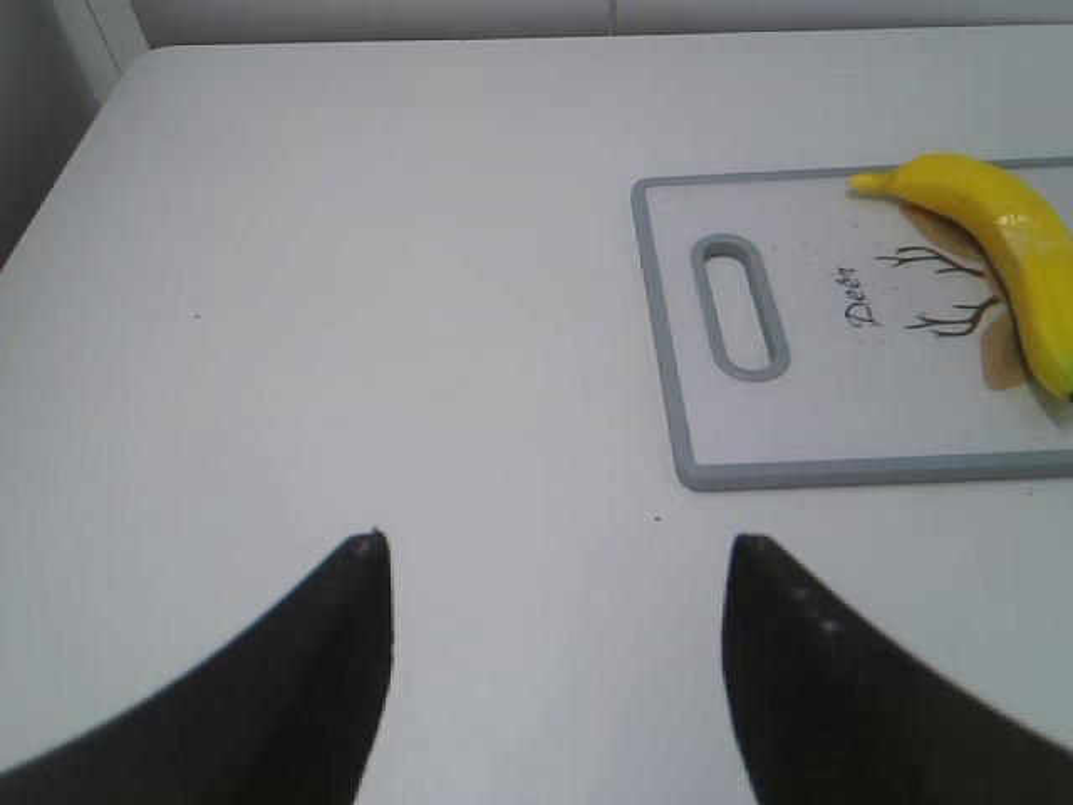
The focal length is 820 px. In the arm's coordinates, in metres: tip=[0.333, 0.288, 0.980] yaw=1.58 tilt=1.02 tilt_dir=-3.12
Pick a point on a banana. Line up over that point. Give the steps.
Banana: at (1026, 242)
Going straight down, the gripper lands: below the image
Offset right in the image ~ 0.245 m
Offset up in the image ~ 0.276 m
Image right, in the arm's axes = (cos(yaw), sin(yaw)) = (cos(1.58), sin(1.58)) = (-0.009, 1.000)
Image up, in the arm's axes = (-sin(yaw), cos(yaw)) = (-1.000, -0.009)
Move = offset right * image right + offset up * image up = 0.245 * (-0.009, 1.000) + 0.276 * (-1.000, -0.009) = (-0.278, 0.243) m
Target = tip + move = (0.333, 0.288) + (-0.278, 0.243) = (0.055, 0.531) m
Length of the move = sqrt((-0.278)**2 + 0.243**2) = 0.369 m
Lined up before moving (within 0.02 m)? 0.369 >= 0.02, so no
